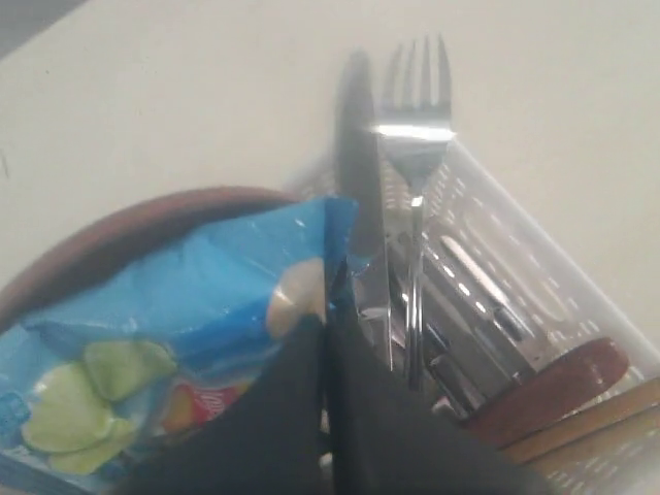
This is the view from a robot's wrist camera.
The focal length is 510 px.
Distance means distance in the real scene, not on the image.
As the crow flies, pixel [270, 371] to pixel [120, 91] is 31.4 cm.
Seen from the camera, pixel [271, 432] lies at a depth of 6.6 cm.
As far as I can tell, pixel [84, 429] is 14.6 cm from the camera.
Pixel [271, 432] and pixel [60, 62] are 38.4 cm apart.
